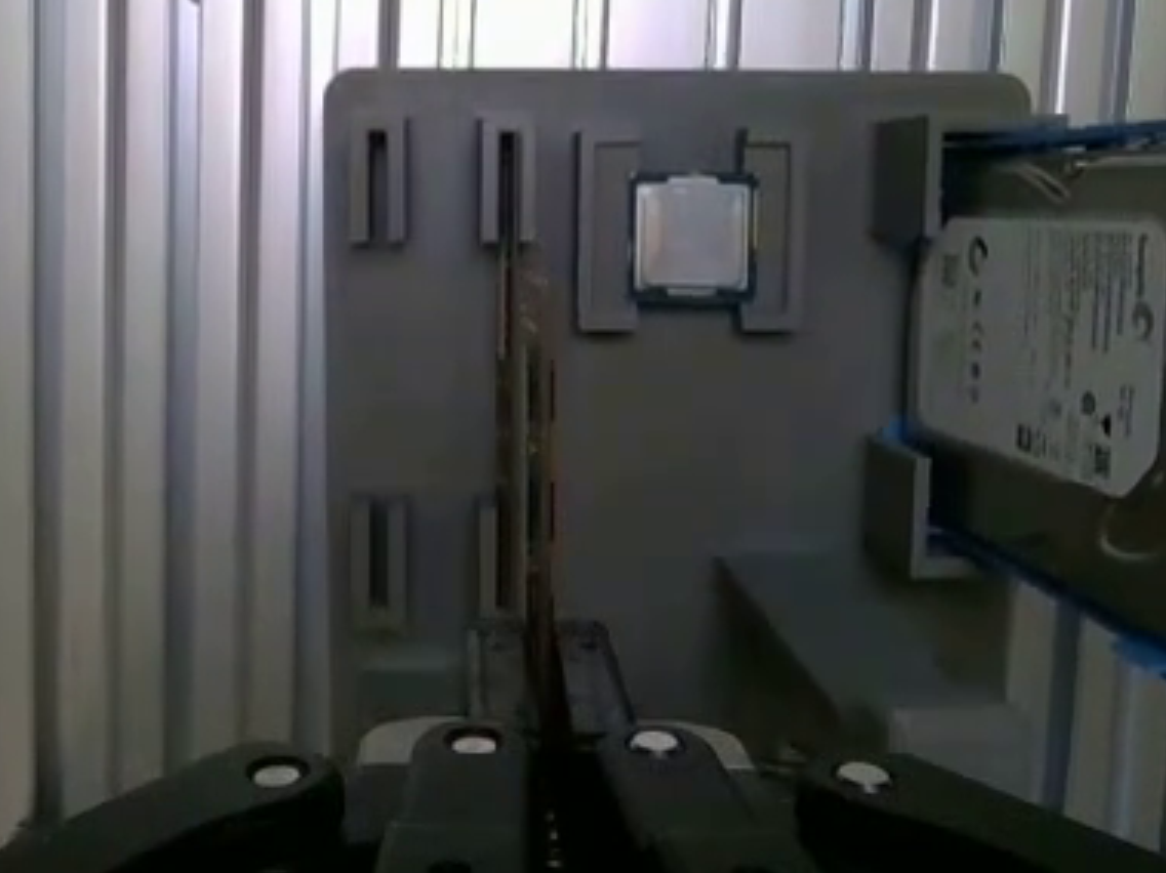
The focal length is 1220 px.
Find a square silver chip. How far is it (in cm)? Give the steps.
Location: (687, 219)
Edges: (693, 176), (693, 299)
Size in pixels = 299 - 176 = 123 px
True size ≈ 3.4 cm
Distance from the camera = focal length * true size / size in pixels = 1220 * 3.4 / 123 = 33.7 cm
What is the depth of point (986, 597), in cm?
36.8
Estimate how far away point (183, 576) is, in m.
0.369
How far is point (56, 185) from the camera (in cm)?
35.6
